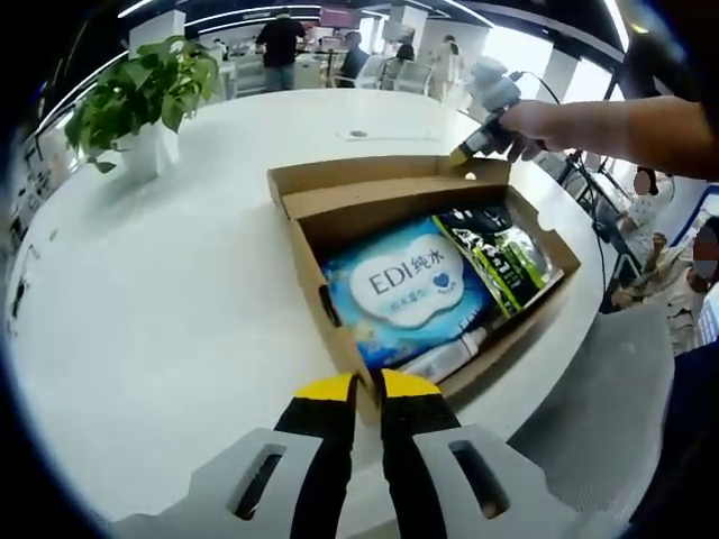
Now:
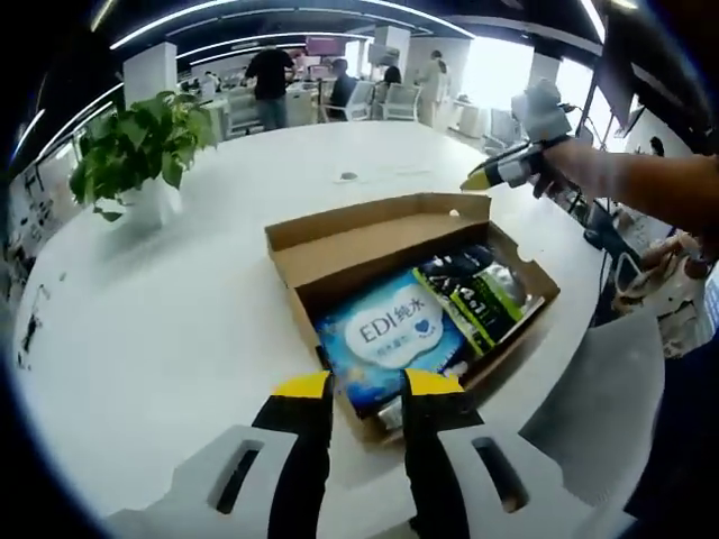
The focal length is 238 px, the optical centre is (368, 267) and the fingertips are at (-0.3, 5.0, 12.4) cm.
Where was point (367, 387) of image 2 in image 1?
[376, 349]
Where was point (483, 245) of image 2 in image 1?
[502, 207]
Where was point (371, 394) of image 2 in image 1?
[379, 358]
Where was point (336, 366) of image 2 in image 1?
[341, 320]
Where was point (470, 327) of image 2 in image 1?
[496, 286]
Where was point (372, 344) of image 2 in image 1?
[384, 296]
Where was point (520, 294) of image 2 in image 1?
[541, 262]
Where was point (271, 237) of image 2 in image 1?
[276, 179]
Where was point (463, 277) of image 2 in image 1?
[485, 234]
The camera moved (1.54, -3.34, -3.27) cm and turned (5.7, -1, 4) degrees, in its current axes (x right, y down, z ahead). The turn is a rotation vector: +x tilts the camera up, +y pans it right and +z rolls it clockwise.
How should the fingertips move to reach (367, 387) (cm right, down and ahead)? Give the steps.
Match in image 1: (376, 349)
Lens distortion: small
With the camera's turn undone = (376, 349) rotated by (-5.7, 1, -4) degrees = (387, 376)
Shift in x = 387 - 367 = 20 px
Pixels from centre = 387 - 368 = 19 px
Depth = (focal length × move right - pixels from centre × move ahead) / shift = (238 × 1.54 - 19 × (-3.27)) / 20 = (366.52 - (-62.13)) / 20 = 428.65 / 20 = 21.4 cm
Right of the camera ≈ -0.1 cm
Down from the camera ≈ 11.9 cm
Offset = (right, down, depth) - fingertips = (-0.1, 11.9, 21.4) - (-0.3, 5.0, 12.4) = (0.2, 6.9, 9.0) cm
Would closing now pinch that exact spot? no
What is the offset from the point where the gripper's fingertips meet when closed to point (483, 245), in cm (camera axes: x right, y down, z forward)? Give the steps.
Match in image 1: (502, 207)
Lens distortion: too large to triangulate
Depth ≈ 31.6 cm
Right of the camera ≈ 16.7 cm
Down from the camera ≈ -3.2 cm
Offset = (right, down, depth) - fingertips = (16.7, -3.2, 31.6) - (-0.3, 5.0, 12.4) = (17.0, -8.2, 19.2) cm
Would closing now pinch that exact spot? no
